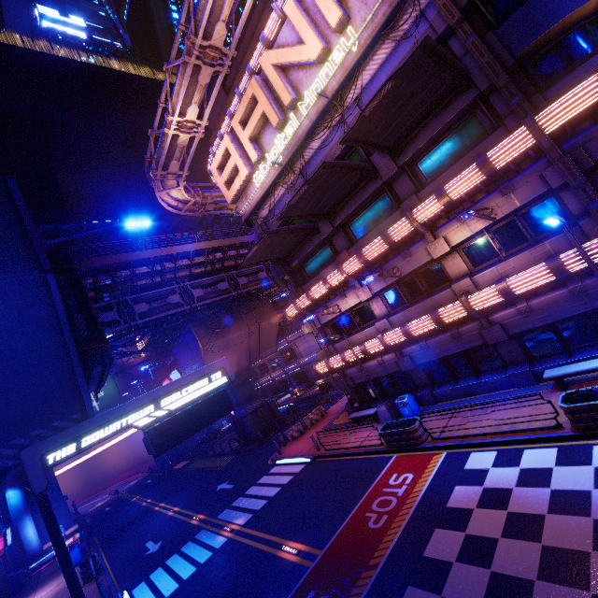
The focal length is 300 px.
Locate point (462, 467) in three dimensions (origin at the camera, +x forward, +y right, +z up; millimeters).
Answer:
(10758, 5866, -6068)

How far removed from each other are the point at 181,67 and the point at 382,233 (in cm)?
1570

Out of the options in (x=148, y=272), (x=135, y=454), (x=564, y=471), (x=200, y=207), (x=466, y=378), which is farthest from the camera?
(x=135, y=454)

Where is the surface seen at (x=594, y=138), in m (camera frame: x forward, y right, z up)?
(10.21, 10.10, 5.47)

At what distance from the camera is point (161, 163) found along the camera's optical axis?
75.5 ft

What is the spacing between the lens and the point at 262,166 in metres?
19.6

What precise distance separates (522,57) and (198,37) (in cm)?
1570

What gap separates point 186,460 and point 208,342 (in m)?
26.9

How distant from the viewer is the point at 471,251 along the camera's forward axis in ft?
46.5

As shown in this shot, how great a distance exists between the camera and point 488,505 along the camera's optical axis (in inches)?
339

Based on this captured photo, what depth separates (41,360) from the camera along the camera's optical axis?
292 inches

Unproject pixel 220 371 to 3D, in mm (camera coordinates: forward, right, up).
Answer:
(9844, -2569, -2384)

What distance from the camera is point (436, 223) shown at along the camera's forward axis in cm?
1438

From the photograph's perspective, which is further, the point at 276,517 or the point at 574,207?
the point at 276,517

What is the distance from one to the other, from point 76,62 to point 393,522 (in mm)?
90117

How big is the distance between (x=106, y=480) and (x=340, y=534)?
7568 centimetres

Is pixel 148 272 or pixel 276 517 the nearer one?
pixel 276 517

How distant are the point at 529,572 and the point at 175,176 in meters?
29.6

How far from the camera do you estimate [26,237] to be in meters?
7.02

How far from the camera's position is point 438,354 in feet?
52.1

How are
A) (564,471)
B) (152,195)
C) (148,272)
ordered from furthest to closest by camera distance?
1. (152,195)
2. (148,272)
3. (564,471)

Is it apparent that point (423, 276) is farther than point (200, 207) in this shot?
No

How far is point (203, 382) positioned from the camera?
9367 mm
